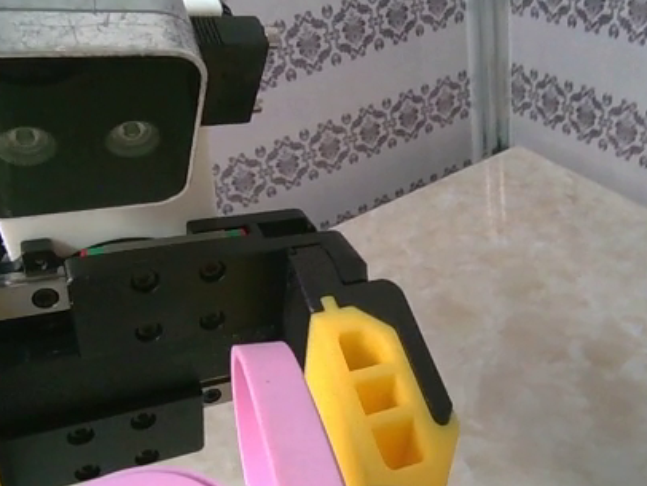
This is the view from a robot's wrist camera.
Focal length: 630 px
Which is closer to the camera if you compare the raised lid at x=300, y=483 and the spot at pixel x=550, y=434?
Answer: raised lid at x=300, y=483
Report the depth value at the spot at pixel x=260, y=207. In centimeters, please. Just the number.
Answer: 81.0
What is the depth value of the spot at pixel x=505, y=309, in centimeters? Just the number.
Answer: 60.6
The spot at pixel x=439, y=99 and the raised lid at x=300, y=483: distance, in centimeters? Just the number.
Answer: 83.8
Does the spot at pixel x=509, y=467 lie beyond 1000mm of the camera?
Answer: No.
